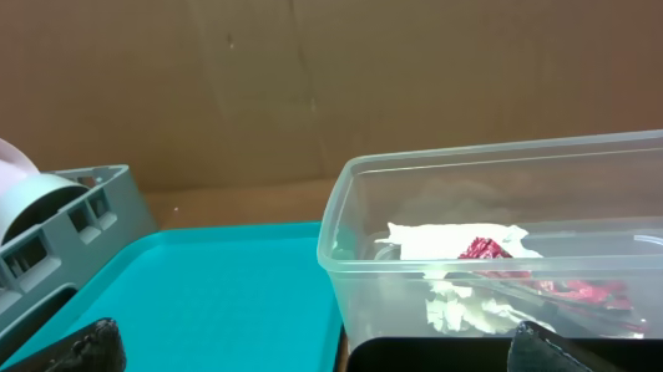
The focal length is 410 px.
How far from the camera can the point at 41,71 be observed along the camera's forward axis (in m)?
0.659

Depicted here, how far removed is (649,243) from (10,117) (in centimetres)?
95.9

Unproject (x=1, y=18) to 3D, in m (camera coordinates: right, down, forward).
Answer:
(-0.532, -0.272, 0.630)

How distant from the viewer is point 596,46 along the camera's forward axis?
20.19 inches

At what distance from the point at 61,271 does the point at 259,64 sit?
1.214 feet

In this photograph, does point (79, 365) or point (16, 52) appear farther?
point (16, 52)

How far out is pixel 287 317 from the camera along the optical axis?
1.207 feet

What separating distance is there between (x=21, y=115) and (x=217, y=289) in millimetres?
577

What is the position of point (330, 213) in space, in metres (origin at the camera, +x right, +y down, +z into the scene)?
(-0.001, 0.022, 0.318)

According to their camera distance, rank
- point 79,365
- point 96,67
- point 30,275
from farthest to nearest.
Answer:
point 96,67
point 30,275
point 79,365

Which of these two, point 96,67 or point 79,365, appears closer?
point 79,365

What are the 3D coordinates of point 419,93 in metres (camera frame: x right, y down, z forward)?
(0.122, -0.128, 0.572)

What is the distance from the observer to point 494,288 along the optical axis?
25.5 cm

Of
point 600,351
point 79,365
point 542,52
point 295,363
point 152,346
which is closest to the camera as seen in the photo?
point 79,365

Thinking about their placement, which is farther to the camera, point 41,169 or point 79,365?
point 41,169

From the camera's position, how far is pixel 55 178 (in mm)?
454

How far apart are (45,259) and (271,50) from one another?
385mm

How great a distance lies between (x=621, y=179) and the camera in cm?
38.5

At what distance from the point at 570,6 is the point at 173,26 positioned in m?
0.526

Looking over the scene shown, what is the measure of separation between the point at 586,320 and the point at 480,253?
0.268 ft

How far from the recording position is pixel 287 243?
1.594 feet

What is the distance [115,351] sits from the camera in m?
0.089

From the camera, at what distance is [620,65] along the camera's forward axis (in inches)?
20.37
